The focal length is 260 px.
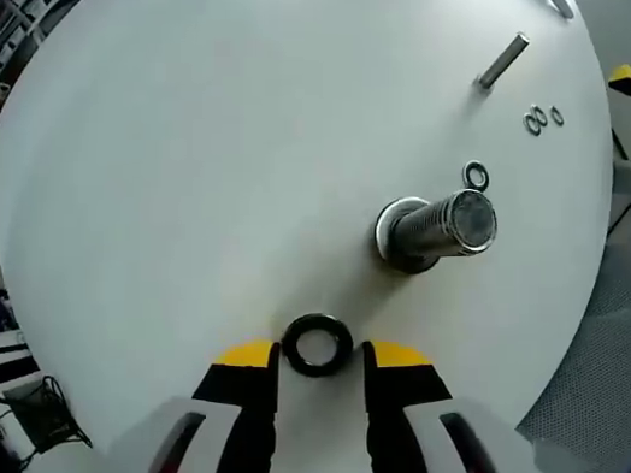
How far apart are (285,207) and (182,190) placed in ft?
0.210

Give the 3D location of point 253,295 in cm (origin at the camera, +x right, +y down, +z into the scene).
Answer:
(-3.2, 3.1, 12.8)

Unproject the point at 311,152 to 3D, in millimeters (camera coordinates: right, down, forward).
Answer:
(-2, -46, 133)

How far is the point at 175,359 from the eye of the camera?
0.413 ft

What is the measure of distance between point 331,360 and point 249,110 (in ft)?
0.493

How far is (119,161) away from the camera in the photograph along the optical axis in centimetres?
13.7

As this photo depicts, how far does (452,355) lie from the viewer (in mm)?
122

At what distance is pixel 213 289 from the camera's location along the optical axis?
12.9cm

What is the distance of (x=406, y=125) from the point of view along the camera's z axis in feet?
0.437

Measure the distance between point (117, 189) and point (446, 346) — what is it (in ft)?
0.764

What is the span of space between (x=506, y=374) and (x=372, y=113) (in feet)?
0.638

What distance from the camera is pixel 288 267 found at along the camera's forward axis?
129 mm

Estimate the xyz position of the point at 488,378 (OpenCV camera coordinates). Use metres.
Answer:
(0.112, 0.094, 0.119)

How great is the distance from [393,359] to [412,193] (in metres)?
0.087

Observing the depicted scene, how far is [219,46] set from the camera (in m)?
0.143

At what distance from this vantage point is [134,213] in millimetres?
134

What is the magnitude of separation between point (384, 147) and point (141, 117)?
0.171 metres

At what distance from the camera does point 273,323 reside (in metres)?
0.127
